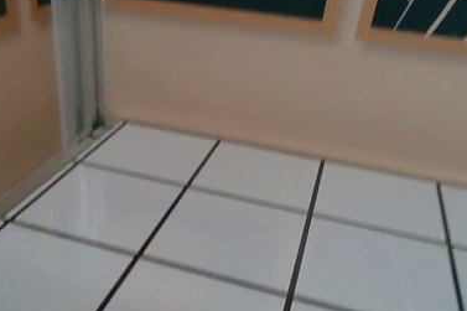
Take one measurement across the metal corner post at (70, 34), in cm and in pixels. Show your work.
Real span ≈ 5.1 cm
Edge pixels: (53, 36), (101, 32)
Span in the image = √((101 − 53)² + (36 − 32)²) = 48 px
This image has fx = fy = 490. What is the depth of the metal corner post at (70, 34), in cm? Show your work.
Distance = focal length × real span / span in the image = 490 × 5.1 / 48 = 52.1 cm
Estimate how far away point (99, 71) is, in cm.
53.1
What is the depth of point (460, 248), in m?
0.350
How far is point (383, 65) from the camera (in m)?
0.440
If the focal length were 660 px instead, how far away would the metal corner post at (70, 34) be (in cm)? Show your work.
Distance = focal length × real span / span in the image = 660 × 5.1 / 48 = 70.1 cm
